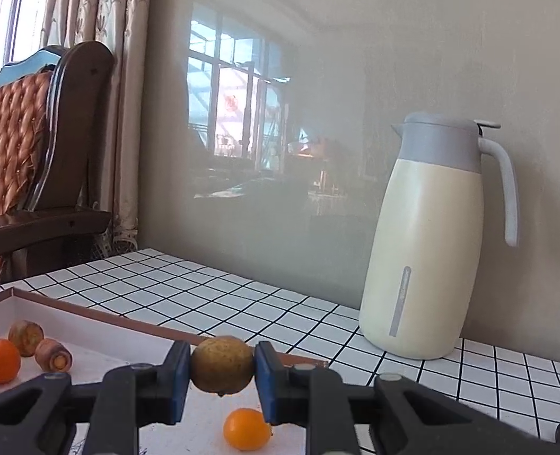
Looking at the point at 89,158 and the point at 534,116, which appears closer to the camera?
the point at 534,116

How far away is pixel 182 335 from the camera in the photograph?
1.077 ft

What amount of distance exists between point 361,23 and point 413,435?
607 millimetres

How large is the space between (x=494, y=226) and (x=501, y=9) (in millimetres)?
315

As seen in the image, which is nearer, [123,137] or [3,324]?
[3,324]

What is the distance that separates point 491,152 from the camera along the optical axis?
0.391 m

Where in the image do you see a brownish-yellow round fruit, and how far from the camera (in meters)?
[222,365], 0.124 meters

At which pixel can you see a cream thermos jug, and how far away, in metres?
[429, 242], 0.405 metres

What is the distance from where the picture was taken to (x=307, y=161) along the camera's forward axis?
0.617 meters

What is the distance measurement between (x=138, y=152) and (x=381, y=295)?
549 mm

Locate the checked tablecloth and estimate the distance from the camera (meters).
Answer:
[514, 390], 0.361 meters

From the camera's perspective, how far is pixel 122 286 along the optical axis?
0.535 m

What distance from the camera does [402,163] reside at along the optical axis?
0.434 metres

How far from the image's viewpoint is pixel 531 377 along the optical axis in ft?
1.275

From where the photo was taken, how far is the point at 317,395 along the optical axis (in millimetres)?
82

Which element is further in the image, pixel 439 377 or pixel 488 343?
pixel 488 343

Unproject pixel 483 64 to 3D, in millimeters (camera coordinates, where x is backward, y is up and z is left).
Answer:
(-474, 231, -295)

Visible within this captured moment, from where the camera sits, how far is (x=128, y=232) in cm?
75.8

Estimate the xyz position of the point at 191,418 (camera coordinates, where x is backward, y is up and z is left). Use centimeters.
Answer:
(-27.6, -14.8, 6.5)

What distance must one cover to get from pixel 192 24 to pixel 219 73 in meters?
0.132
